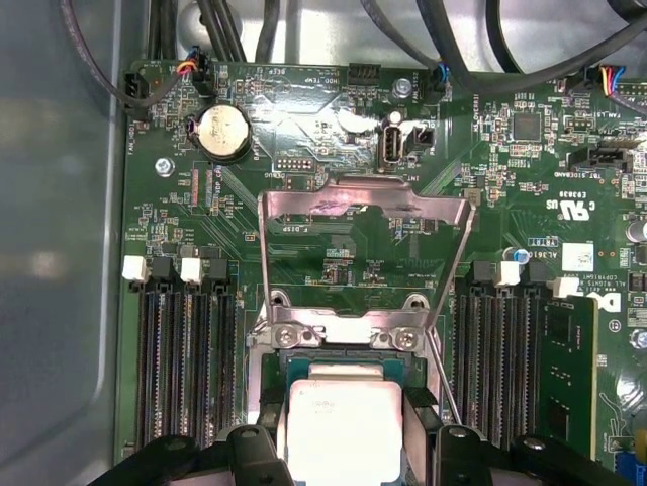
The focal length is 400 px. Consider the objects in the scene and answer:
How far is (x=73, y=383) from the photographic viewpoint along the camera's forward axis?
0.14m

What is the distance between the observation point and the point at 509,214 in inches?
6.47

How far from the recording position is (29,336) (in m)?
0.12

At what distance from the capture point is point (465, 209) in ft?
0.37

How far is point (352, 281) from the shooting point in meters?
0.16

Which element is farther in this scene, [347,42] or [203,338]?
[347,42]

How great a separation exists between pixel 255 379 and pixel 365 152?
10.2 cm

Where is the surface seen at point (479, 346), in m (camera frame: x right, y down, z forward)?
(0.063, 0.040, 0.161)

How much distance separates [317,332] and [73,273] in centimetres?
8.9

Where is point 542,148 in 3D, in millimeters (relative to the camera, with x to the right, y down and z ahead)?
(91, -42, 166)

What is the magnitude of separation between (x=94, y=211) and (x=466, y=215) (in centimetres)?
13.0

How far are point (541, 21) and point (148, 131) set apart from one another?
7.12 inches

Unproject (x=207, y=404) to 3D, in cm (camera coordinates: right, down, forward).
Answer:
(-4.6, 6.2, 15.9)

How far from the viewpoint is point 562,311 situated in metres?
0.15

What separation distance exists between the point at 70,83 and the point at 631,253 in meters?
0.22

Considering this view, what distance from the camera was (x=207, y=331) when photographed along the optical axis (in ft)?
0.52

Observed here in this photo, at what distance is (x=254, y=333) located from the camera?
0.16m

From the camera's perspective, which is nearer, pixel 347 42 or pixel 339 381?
pixel 339 381

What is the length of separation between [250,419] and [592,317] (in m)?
0.13

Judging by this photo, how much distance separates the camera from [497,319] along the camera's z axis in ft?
0.53

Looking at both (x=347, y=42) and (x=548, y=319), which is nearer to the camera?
(x=548, y=319)
